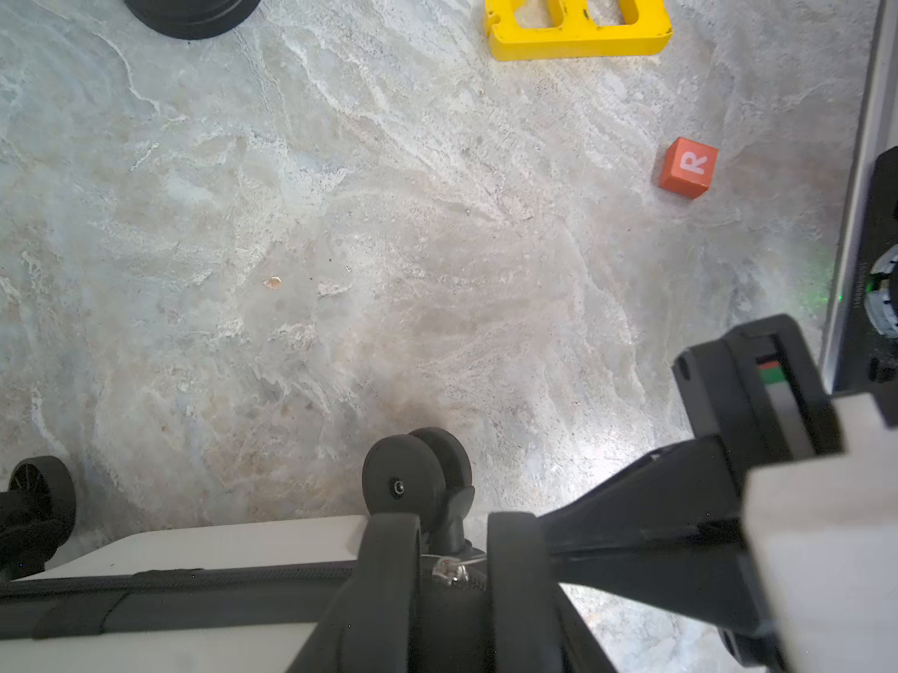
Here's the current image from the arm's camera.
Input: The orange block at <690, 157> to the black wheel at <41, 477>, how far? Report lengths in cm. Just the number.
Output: 47.0
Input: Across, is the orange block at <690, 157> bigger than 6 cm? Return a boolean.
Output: False
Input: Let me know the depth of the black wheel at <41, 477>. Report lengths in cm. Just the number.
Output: 24.2
